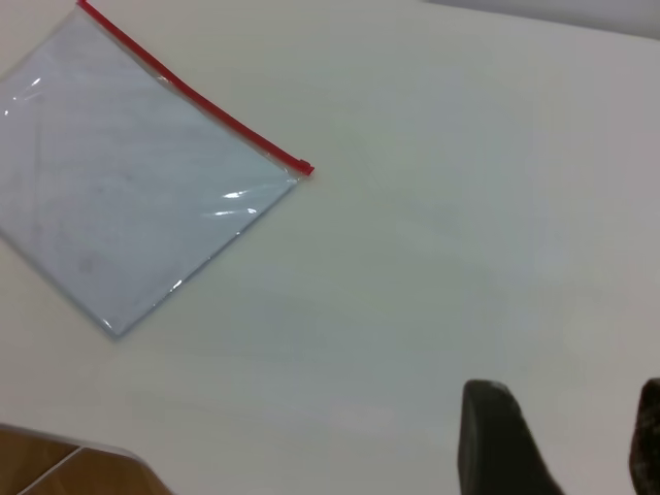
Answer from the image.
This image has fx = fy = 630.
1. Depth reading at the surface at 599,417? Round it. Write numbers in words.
Nineteen inches.
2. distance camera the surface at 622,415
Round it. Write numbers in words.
Nineteen inches.
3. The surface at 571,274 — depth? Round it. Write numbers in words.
Twenty-one inches.
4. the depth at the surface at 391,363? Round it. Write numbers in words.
Twenty inches.
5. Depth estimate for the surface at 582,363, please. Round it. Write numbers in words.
Twenty inches.
